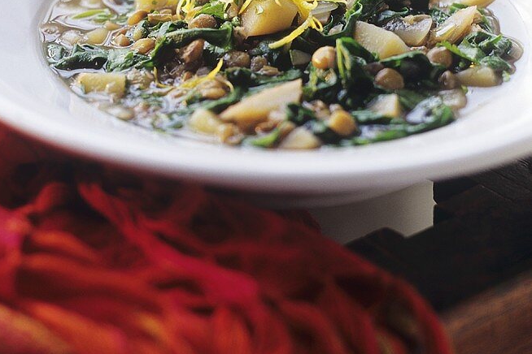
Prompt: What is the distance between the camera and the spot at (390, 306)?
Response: approximately 394 mm

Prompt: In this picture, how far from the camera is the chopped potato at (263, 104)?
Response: approximately 433 mm

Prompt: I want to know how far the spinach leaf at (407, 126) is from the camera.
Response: approximately 428 mm

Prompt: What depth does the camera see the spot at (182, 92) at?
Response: approximately 450 mm

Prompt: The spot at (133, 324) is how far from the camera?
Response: approximately 379 mm

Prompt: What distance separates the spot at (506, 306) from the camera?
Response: approximately 402 mm

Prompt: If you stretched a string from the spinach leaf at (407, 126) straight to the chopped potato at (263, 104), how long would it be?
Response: approximately 43 mm

